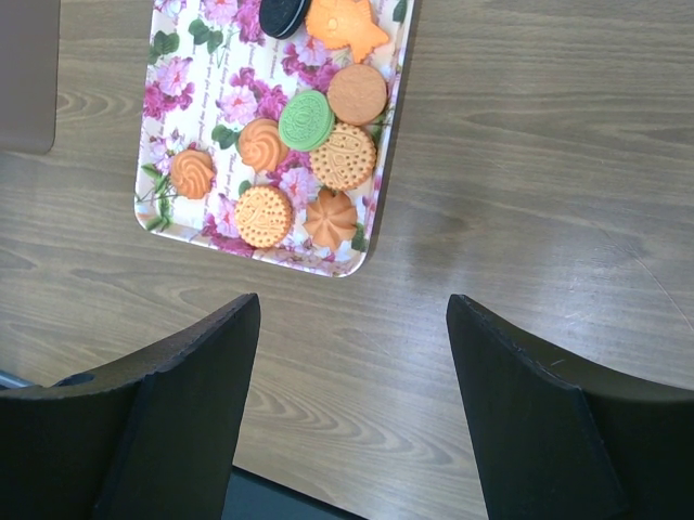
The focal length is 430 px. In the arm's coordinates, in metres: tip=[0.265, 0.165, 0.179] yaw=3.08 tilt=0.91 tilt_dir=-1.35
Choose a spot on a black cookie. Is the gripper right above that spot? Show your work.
Black cookie: pixel (283, 16)
Where the gripper would land: (428, 280)
Error right in the image ≈ -0.095 m
Error up in the image ≈ 0.186 m
Image right, in the arm's axes = (cos(yaw), sin(yaw)) = (cos(3.08), sin(3.08)) = (-0.998, 0.062)
Image up, in the arm's axes = (-sin(yaw), cos(yaw)) = (-0.062, -0.998)
Move = error right × image right + error up × image up = -0.095 × (-0.998, 0.062) + 0.186 × (-0.062, -0.998) = (0.083, -0.192) m
New position = tip + move = (0.265, 0.165) + (0.083, -0.192) = (0.348, -0.027) m
Distance to move = √(0.083² + (-0.192)²) = 0.209 m
Lined up (within 0.02 m)? 0.209 ≥ 0.02, so no
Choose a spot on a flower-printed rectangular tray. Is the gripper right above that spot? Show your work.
Flower-printed rectangular tray: pixel (220, 75)
Where the gripper would land: (428, 280)
Error right in the image ≈ -0.162 m
Error up in the image ≈ 0.162 m
Image right, in the arm's axes = (cos(yaw), sin(yaw)) = (cos(3.08), sin(3.08)) = (-0.998, 0.062)
Image up, in the arm's axes = (-sin(yaw), cos(yaw)) = (-0.062, -0.998)
Move = error right × image right + error up × image up = -0.162 × (-0.998, 0.062) + 0.162 × (-0.062, -0.998) = (0.152, -0.172) m
New position = tip + move = (0.265, 0.165) + (0.152, -0.172) = (0.417, -0.007) m
Distance to move = √(0.152² + (-0.172)²) = 0.230 m
Lined up (within 0.02 m)? 0.230 ≥ 0.02, so no
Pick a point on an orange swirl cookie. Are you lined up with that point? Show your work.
Orange swirl cookie: pixel (264, 151)
Where the gripper would land: (428, 280)
Error right in the image ≈ -0.118 m
Error up in the image ≈ 0.096 m
Image right, in the arm's axes = (cos(yaw), sin(yaw)) = (cos(3.08), sin(3.08)) = (-0.998, 0.062)
Image up, in the arm's axes = (-sin(yaw), cos(yaw)) = (-0.062, -0.998)
Move = error right × image right + error up × image up = -0.118 × (-0.998, 0.062) + 0.096 × (-0.062, -0.998) = (0.112, -0.103) m
New position = tip + move = (0.265, 0.165) + (0.112, -0.103) = (0.377, 0.062) m
Distance to move = √(0.112² + (-0.103)²) = 0.152 m
Lined up (within 0.02 m)? 0.152 ≥ 0.02, so no
